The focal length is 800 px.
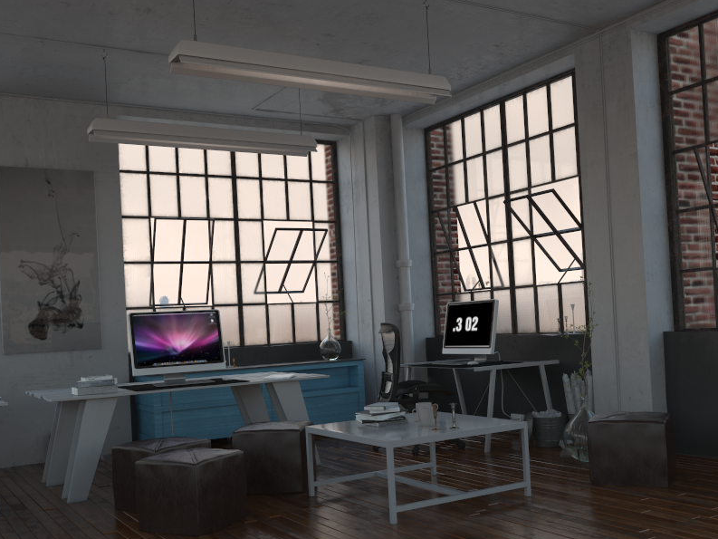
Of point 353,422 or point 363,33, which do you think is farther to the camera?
point 363,33

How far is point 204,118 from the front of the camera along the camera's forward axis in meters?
8.10

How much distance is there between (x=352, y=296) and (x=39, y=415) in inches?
137

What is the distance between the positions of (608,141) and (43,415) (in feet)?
17.4

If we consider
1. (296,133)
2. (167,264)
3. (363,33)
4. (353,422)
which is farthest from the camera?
(296,133)

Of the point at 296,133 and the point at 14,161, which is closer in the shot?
the point at 14,161

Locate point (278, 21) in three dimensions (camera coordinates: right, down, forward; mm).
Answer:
(-574, -1762, 5810)

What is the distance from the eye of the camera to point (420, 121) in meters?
8.52

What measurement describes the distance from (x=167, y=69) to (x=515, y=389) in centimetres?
416

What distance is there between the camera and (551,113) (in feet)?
23.7

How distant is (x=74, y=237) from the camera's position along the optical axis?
7327mm

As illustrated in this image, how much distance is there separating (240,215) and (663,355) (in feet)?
14.9

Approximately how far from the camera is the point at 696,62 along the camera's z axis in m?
5.97

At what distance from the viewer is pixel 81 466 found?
5.29 meters

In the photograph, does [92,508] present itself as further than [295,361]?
No

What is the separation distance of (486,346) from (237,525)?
3163mm

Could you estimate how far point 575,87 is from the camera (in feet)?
22.9

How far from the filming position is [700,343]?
5.74 m

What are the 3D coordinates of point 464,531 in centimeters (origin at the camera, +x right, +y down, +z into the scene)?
(54, 133, 402)

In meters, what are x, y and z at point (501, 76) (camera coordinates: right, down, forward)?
(1.28, -1.73, 7.32)

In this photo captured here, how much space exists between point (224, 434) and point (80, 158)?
2882 millimetres

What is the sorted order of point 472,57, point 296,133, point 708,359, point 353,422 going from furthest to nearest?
point 296,133, point 472,57, point 708,359, point 353,422

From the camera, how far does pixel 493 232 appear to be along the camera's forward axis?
790cm
